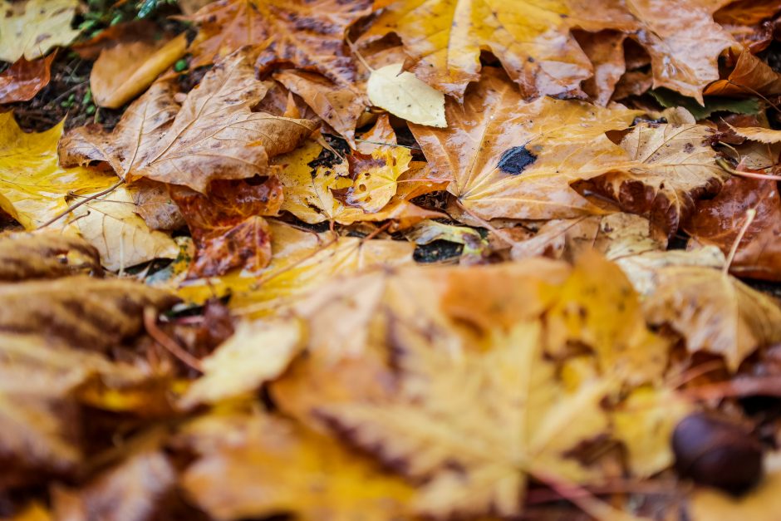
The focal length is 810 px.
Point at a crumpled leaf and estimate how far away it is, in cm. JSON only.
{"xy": [191, 133], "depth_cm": 38.3}
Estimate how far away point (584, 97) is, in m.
0.398
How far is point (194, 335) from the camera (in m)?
0.303
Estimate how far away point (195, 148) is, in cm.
37.1
